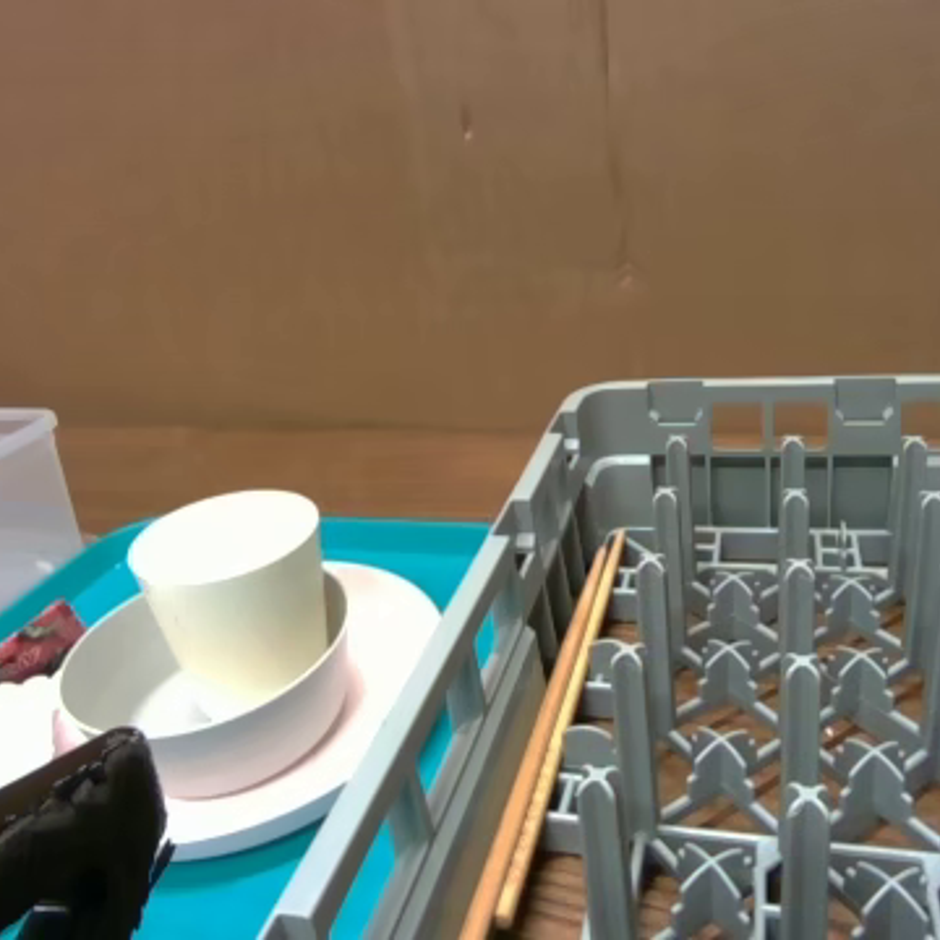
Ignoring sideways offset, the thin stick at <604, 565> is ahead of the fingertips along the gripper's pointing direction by 304 mm.
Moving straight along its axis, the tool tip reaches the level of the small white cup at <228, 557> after 223 mm.
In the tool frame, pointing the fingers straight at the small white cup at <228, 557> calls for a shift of 135 mm to the left and 104 mm down.
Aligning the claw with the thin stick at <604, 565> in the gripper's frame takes 21 mm to the right and 156 mm down.
